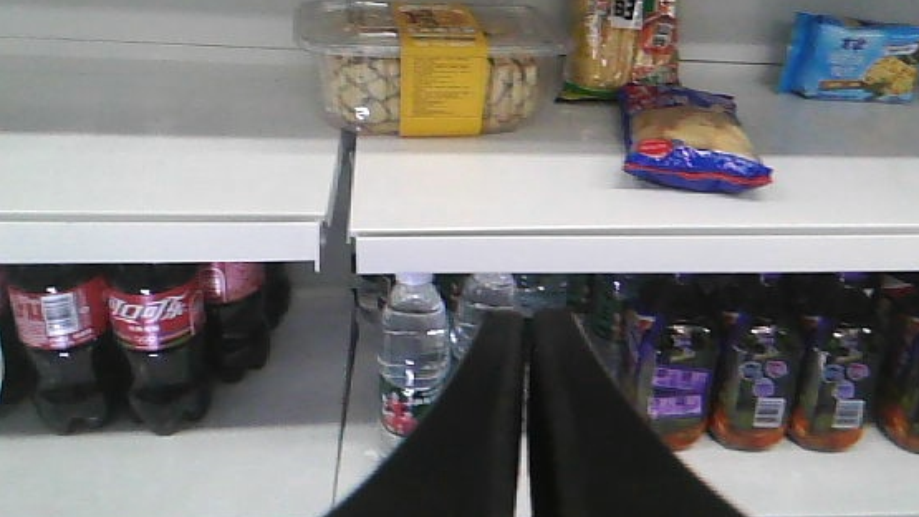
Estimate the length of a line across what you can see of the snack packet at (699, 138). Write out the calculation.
Actual size ≈ 10.5 cm
Edge pixels: (624, 135), (748, 141)
Size in pixels = √((748 − 624)² + (141 − 135)²) = 124 px
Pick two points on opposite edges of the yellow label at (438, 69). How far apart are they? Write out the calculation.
Actual size ≈ 7.2 cm
Edge pixels: (401, 69), (487, 69)
Size in pixels = 487 − 401 = 86 px
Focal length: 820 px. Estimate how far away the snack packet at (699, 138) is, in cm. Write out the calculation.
Depth = focal length × actual size / size in pixels = 820 × 10.5 / 124 = 69.4 cm
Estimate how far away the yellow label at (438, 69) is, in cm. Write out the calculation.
Depth = focal length × actual size / size in pixels = 820 × 7.2 / 86 = 68.7 cm
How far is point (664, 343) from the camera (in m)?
0.767
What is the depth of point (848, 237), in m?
0.640
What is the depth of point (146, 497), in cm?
70.0
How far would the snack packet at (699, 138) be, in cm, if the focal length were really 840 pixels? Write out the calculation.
Depth = focal length × actual size / size in pixels = 840 × 10.5 / 124 = 71.1 cm
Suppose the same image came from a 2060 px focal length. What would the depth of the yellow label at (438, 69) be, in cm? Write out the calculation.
Depth = focal length × actual size / size in pixels = 2060 × 7.2 / 86 = 172.5 cm
